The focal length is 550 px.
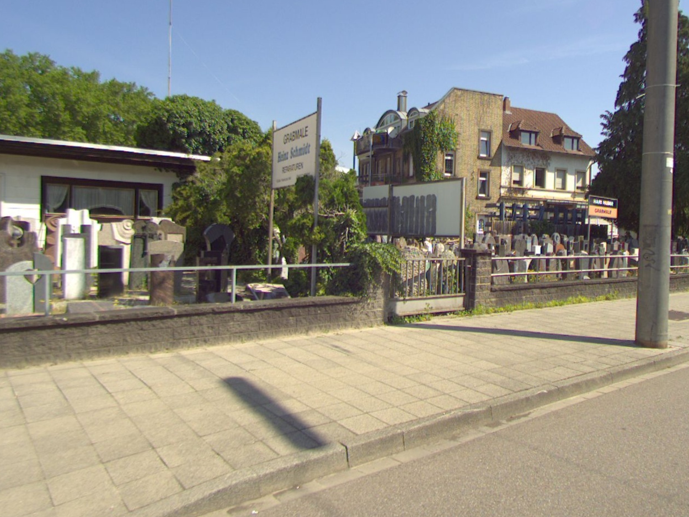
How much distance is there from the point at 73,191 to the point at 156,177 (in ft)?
7.05

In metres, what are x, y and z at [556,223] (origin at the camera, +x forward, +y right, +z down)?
(31.74, 12.68, -2.03)

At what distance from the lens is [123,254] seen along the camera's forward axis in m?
9.15

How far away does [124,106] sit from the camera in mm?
18062

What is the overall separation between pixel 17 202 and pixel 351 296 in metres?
10.8

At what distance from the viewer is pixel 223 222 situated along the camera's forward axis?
10.5 metres

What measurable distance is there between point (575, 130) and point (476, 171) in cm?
951

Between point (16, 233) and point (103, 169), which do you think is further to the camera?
point (103, 169)

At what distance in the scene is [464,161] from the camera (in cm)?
4143

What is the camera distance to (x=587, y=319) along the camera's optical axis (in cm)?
847

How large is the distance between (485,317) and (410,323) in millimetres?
1437

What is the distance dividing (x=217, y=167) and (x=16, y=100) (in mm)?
74156

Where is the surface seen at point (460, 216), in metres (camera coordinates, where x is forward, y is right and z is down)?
(41.56, 9.01, -3.13)

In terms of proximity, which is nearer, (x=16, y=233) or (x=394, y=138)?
(x=16, y=233)

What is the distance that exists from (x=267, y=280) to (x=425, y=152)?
106 feet

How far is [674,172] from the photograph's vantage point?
92.9ft

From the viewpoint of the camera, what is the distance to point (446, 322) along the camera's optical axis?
25.6 ft

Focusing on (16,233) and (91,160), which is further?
(91,160)

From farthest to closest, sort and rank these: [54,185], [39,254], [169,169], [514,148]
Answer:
1. [514,148]
2. [54,185]
3. [169,169]
4. [39,254]

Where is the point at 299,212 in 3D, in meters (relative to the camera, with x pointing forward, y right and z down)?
(8.14, -0.64, -0.66)

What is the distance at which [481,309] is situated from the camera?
29.3 ft

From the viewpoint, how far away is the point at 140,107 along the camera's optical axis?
53.4 ft

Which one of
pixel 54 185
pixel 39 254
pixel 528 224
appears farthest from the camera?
pixel 528 224
